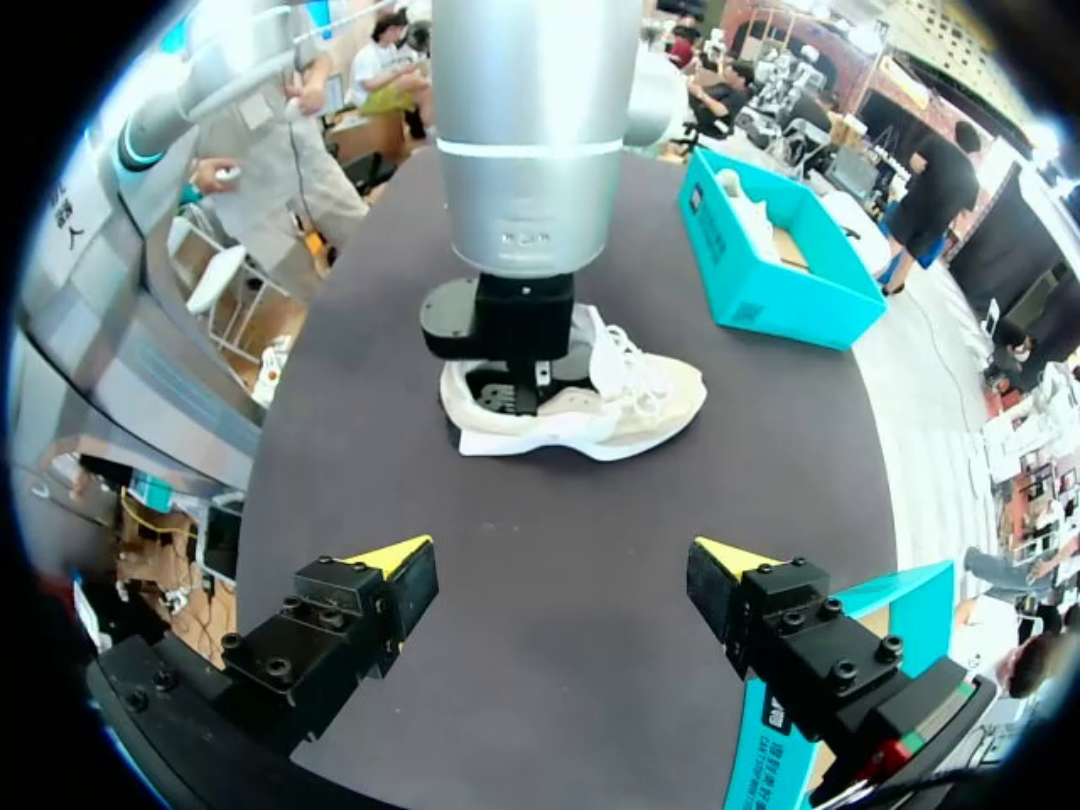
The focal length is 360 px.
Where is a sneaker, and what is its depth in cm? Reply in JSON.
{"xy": [625, 400], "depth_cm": 32.8}
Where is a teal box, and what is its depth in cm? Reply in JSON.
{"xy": [827, 304], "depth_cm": 41.0}
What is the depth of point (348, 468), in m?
0.360
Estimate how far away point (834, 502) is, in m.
0.389
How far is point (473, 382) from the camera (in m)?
0.373
